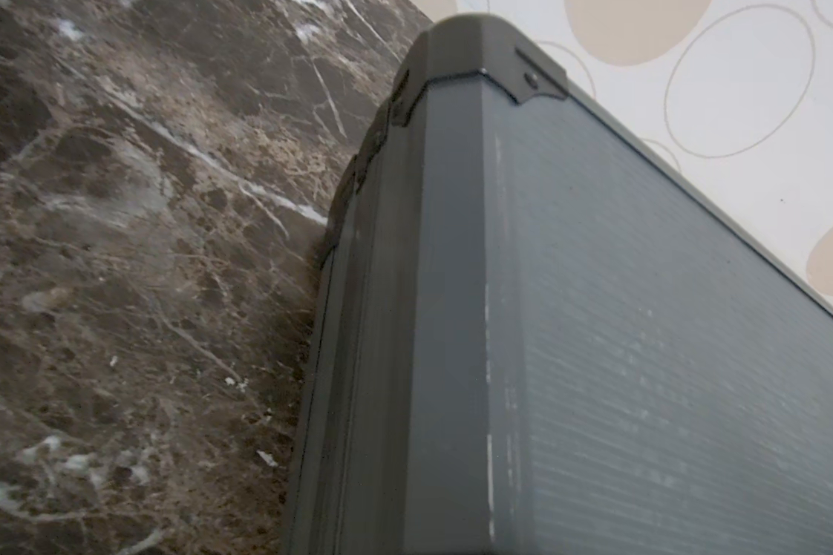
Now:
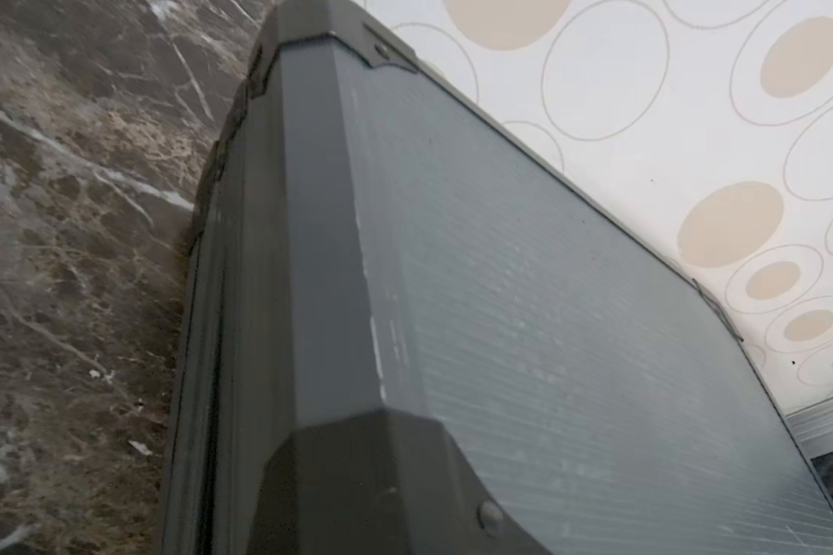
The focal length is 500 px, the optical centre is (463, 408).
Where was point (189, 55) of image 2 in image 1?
[327, 75]
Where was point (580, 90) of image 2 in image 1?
[707, 105]
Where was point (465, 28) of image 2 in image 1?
[588, 44]
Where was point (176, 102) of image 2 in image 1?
[314, 119]
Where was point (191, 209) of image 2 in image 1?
[323, 223]
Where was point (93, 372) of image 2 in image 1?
[228, 379]
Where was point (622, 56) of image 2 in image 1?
[759, 66]
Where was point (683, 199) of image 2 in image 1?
[817, 221]
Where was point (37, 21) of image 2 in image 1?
[199, 46]
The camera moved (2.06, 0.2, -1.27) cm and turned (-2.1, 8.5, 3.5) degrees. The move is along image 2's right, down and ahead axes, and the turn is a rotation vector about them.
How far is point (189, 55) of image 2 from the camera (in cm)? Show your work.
Same point in image 1: (327, 75)
Lens distortion: small, but non-square pixels can throw off triangulation
Depth by eye ≈ 25.1 cm
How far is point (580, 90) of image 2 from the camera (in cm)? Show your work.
Same point in image 1: (707, 105)
Lens distortion: small, but non-square pixels can throw off triangulation
Depth by eye ≈ 43.0 cm
